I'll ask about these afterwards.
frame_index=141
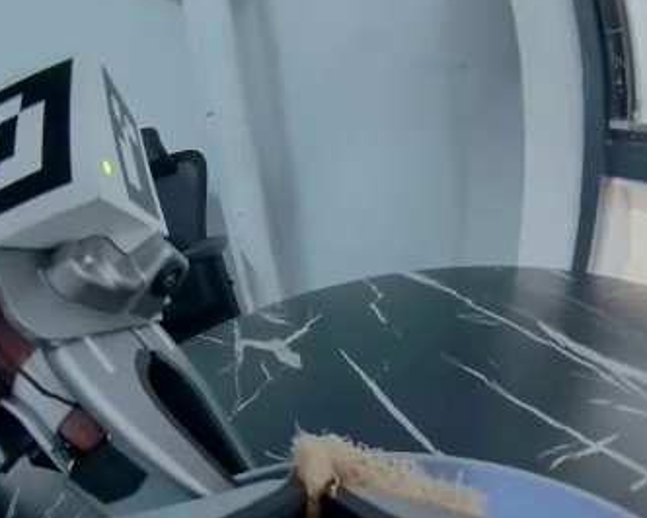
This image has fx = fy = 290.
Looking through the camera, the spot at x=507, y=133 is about 35.3 cm away.
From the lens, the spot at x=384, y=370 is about 20.1 cm away.
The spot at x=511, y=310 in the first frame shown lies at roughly 26.1 cm from the camera.
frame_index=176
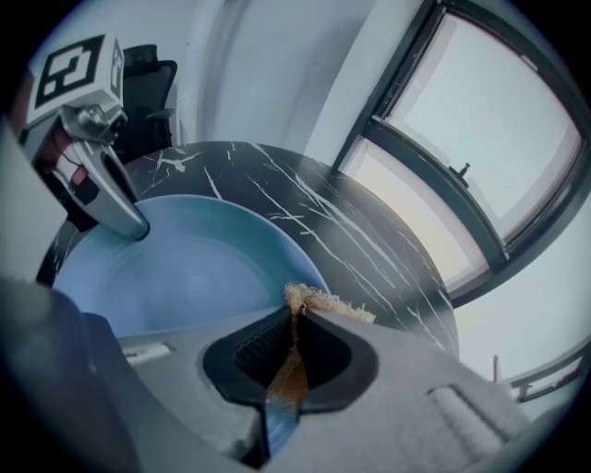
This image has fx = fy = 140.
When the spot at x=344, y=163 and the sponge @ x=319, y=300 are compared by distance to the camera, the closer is the sponge @ x=319, y=300.
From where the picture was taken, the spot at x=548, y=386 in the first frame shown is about 15.6 cm away.
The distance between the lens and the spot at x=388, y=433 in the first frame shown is 14.5 cm.
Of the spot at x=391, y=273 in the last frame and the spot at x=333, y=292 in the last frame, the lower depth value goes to the spot at x=333, y=292 in the last frame.
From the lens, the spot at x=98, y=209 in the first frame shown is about 6.3 cm away.
